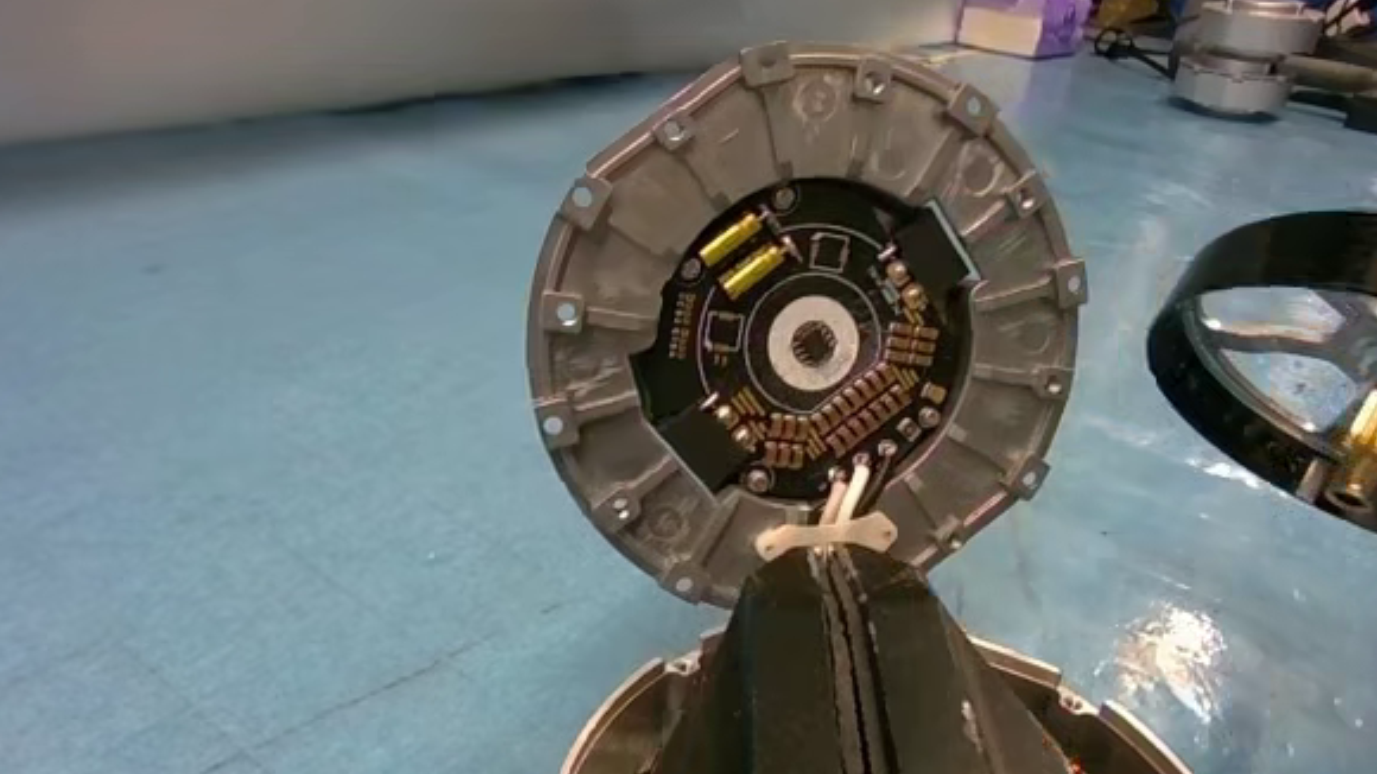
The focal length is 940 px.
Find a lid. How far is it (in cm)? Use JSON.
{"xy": [810, 276], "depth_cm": 14.4}
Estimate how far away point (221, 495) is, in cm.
22.8
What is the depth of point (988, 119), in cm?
13.7
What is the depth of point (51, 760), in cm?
15.9
